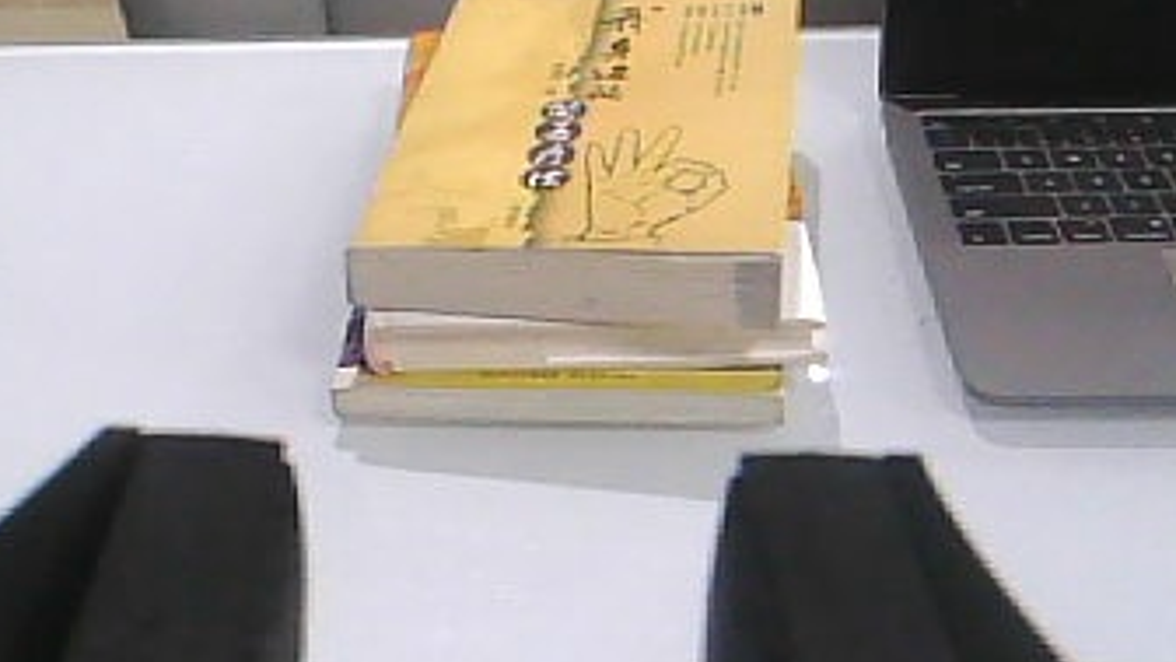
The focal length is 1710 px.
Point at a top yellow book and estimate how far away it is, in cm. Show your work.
Position in the image: (582, 169)
Edge pixels: (398, 140), (790, 157)
Size in pixels = sqrt((790 - 398)^2 + (157 - 140)^2) = 392 px
Real size ≈ 14.4 cm
Depth = focal length * real size / size in pixels = 1710 * 14.4 / 392 = 62.8 cm
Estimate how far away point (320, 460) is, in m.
0.578
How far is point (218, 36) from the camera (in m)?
1.028
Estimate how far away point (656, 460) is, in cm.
57.0
